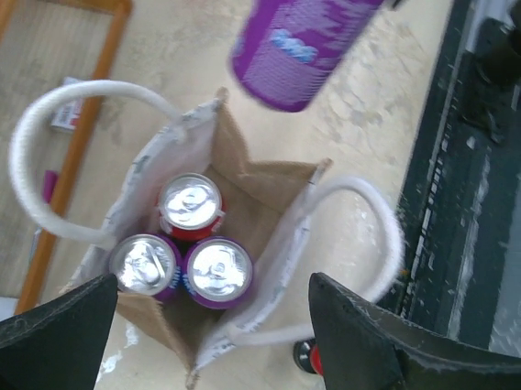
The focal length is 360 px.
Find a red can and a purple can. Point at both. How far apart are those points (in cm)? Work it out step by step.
Red can: at (192, 206), depth ≈ 32.1 cm
Purple can: at (218, 269), depth ≈ 31.0 cm
Offset across the image ≈ 6.0 cm
Depth offset = 32.1 - 31.0 = 1.1 cm
Straight-line distance = sqrt(offset across the image^2 + depth offset^2) = sqrt(6.0^2 + 1.1^2) = 6.1 cm
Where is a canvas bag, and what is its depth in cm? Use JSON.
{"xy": [271, 197], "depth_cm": 38.0}
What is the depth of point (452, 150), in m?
0.494
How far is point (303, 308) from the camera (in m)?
0.423
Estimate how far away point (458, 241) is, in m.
0.457
